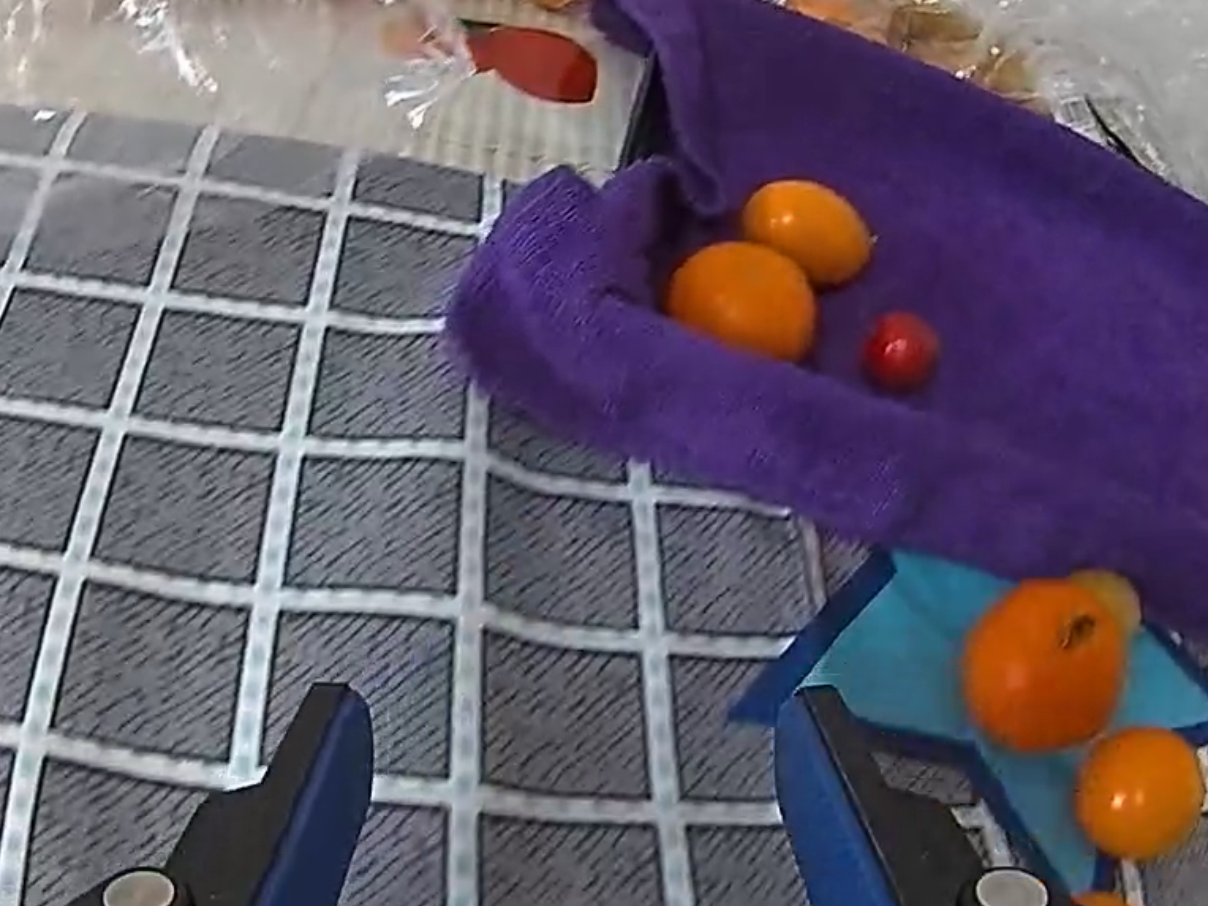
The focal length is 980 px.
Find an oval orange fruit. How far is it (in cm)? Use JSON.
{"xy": [734, 293], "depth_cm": 23.9}
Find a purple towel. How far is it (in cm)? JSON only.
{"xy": [1094, 307], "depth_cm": 33.1}
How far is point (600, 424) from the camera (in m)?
0.23
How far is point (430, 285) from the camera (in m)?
0.25
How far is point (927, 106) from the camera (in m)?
0.35
